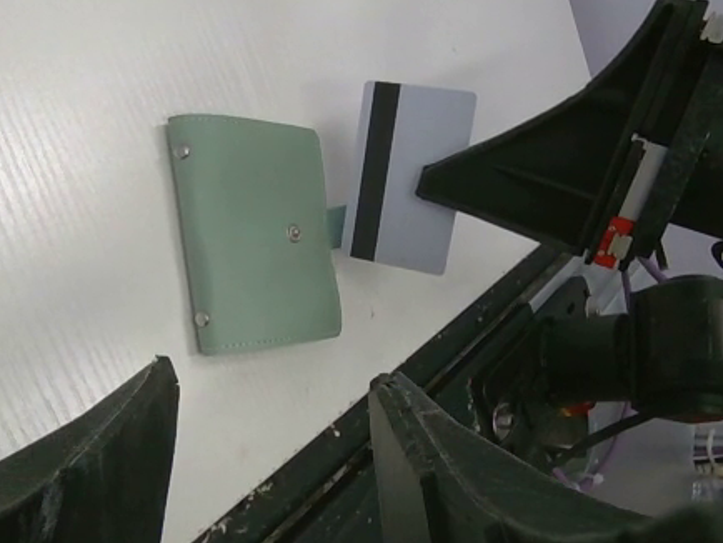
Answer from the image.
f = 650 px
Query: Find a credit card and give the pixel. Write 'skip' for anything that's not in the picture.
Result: (x=408, y=177)
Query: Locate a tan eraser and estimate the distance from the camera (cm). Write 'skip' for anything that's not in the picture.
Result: skip
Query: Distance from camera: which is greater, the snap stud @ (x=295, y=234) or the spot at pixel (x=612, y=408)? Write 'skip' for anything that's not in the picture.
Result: spot at pixel (x=612, y=408)
